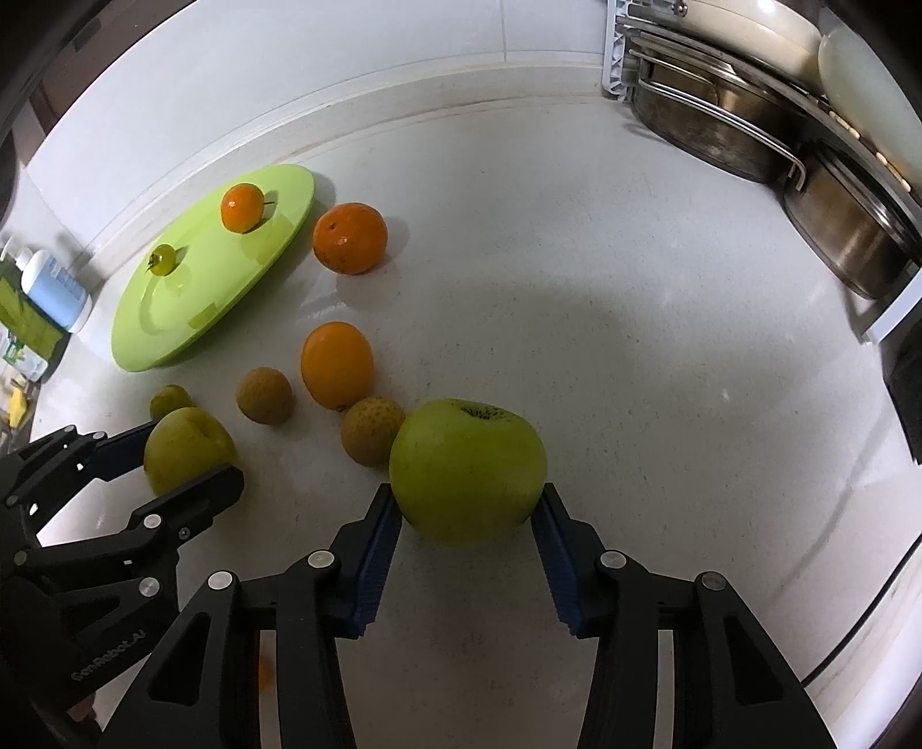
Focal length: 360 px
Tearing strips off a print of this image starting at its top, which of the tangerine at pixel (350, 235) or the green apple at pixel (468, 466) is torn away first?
the tangerine
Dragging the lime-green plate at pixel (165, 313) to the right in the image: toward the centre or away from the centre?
toward the centre
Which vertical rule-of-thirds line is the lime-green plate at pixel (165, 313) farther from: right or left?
right
